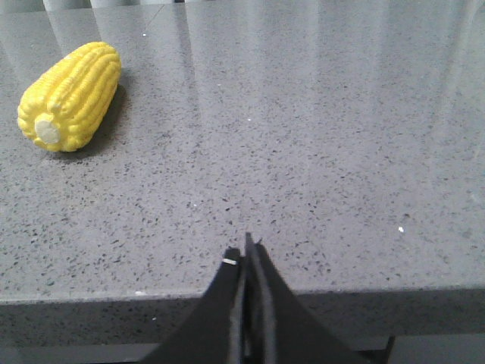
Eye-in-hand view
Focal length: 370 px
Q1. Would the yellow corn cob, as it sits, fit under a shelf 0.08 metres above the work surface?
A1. Yes.

